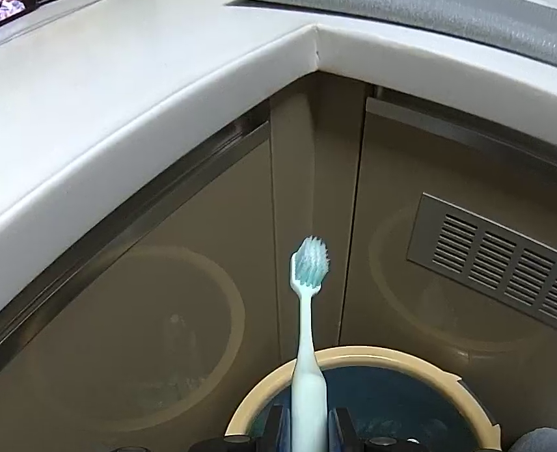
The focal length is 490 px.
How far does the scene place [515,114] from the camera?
0.297 m

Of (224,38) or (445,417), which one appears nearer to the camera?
(224,38)

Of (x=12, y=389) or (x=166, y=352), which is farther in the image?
(x=166, y=352)

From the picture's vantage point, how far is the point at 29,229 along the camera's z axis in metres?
0.199

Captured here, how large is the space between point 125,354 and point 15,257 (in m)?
0.135

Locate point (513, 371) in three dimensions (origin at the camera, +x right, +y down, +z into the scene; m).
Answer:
(0.255, 0.152, 0.460)

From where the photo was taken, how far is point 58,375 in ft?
0.830

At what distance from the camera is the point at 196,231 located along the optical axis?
334 mm

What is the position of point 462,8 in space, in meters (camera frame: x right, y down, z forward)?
(0.139, -0.176, 0.332)

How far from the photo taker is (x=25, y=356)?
0.225 meters

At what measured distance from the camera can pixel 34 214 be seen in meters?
0.200

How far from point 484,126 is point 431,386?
0.985ft

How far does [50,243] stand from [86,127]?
0.226ft

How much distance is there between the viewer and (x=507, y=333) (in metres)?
0.437

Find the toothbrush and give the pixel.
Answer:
(310, 387)

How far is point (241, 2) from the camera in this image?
41.7 cm

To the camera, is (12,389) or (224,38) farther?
(224,38)

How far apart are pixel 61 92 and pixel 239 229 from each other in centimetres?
17.5
